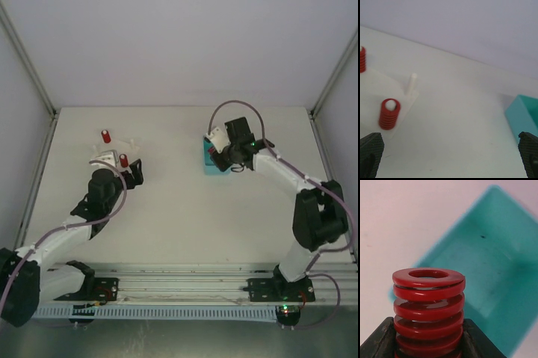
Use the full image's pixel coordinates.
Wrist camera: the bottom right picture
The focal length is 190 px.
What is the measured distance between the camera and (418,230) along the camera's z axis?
0.771 ft

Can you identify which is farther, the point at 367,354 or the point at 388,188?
the point at 388,188

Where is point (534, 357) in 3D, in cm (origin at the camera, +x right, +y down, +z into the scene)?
(10.2, 10.7, 24.7)

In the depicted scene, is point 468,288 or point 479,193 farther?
point 479,193

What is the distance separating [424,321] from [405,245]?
17.2 centimetres

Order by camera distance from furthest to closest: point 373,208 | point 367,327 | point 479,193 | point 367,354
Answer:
point 479,193, point 373,208, point 367,327, point 367,354

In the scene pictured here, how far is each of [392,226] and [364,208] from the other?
4.1cm

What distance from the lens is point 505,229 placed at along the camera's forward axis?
0.229 meters

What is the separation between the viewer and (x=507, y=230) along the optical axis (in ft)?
0.746

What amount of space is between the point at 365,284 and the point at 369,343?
16.1 cm

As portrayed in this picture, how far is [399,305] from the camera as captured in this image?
73 mm

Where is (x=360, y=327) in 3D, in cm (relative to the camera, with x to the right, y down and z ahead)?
(-9.7, 6.4, 20.1)

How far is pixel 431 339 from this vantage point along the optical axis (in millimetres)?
69

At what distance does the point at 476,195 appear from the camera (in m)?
0.264

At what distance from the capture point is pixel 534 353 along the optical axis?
24.8cm

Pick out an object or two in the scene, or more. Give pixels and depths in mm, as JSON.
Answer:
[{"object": "teal bin", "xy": [521, 271], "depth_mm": 257}, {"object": "large spring", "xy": [428, 303], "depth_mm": 72}]

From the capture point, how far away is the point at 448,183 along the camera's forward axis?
10.10 inches

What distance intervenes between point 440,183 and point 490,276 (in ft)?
0.455
